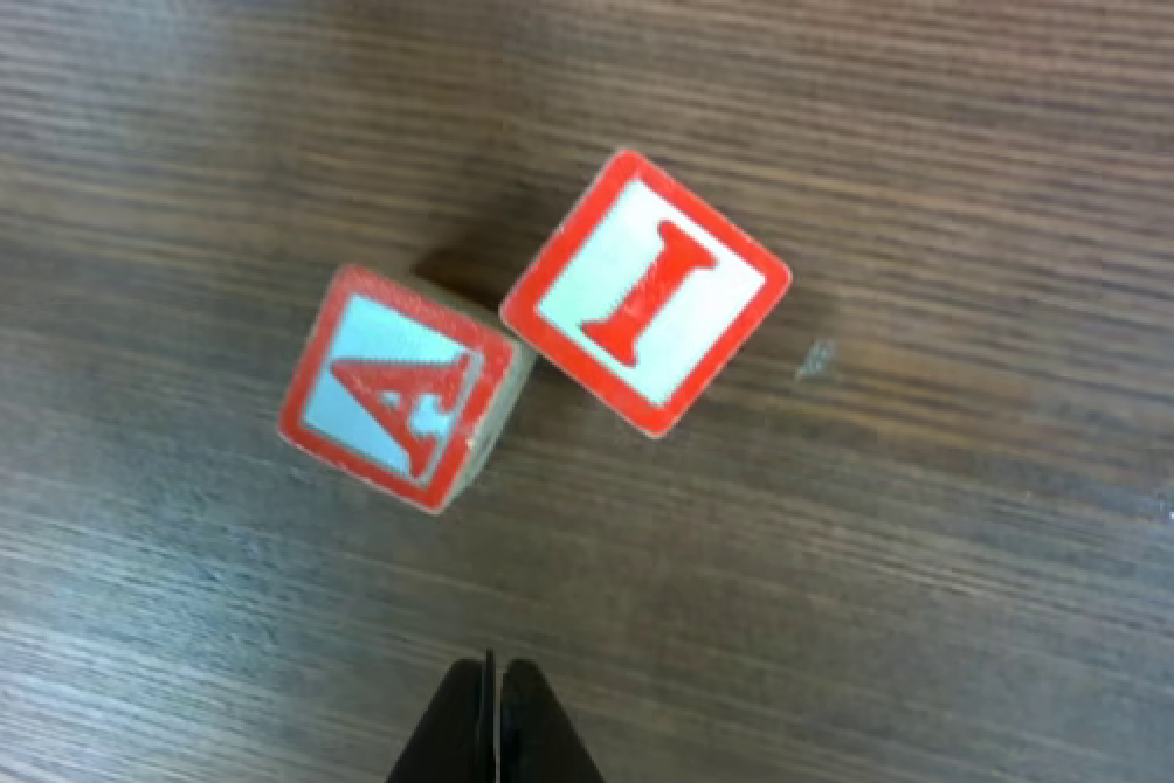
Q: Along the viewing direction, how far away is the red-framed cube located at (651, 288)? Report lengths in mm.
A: Depth: 105mm.
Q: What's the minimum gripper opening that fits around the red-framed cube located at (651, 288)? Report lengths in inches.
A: Looks like 1.2in.
